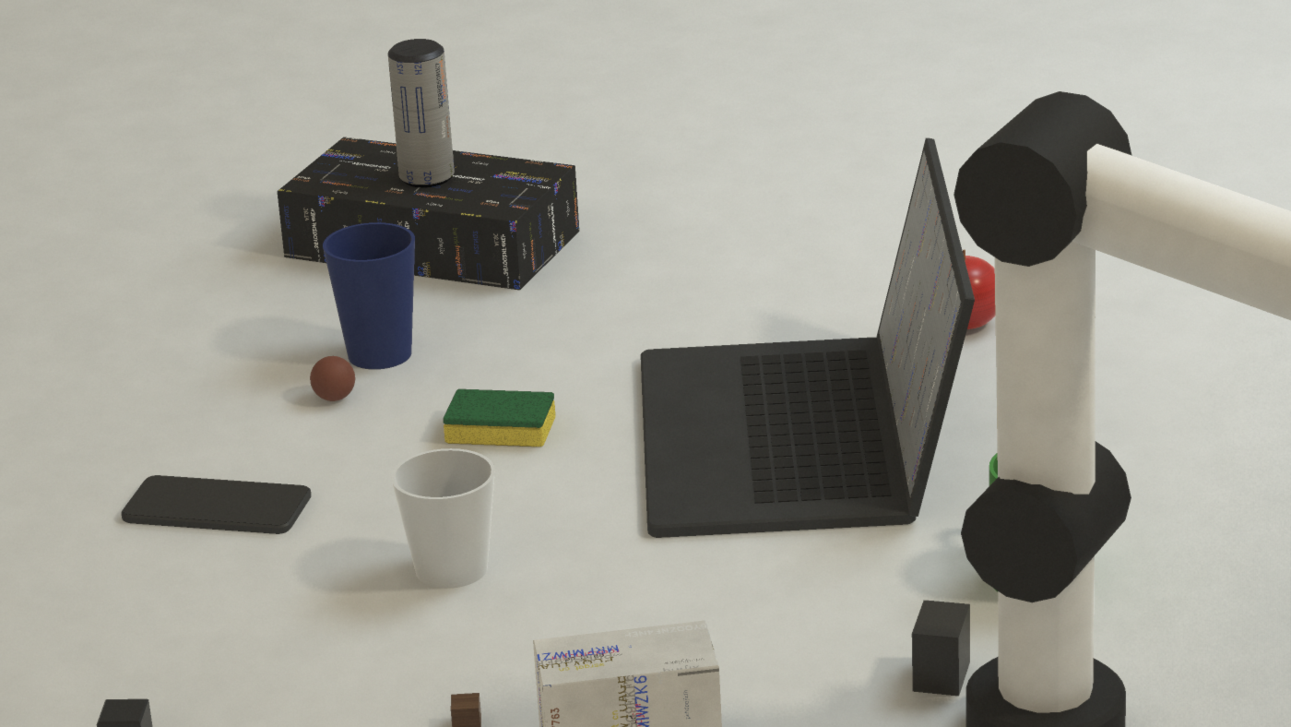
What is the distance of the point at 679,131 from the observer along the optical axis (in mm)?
3382

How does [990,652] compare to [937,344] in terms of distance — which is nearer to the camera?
[990,652]

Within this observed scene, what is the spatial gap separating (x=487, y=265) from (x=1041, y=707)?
925 millimetres

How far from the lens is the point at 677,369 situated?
2873 mm

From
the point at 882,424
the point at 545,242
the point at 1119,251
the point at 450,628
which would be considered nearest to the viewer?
the point at 1119,251

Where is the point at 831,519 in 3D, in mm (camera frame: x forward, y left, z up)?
(2628, -150, -126)

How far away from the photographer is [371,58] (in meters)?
3.610

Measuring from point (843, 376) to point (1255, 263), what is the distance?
0.794 metres

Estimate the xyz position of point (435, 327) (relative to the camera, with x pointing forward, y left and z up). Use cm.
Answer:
(299.9, 19.3, 3.3)

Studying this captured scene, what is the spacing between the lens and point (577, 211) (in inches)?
124.40

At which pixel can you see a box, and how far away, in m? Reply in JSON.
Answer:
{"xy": [448, 220], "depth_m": 3.057}

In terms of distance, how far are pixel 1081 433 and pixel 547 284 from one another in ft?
3.078

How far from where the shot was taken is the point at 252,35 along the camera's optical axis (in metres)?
3.692

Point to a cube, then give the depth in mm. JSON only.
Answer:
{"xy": [466, 709], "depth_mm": 2385}

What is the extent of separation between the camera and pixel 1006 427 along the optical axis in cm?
223.2

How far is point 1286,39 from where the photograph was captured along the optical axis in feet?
11.562

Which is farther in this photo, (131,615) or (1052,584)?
(131,615)

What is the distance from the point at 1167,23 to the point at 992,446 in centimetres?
99.1

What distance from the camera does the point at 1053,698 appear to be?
2311 mm
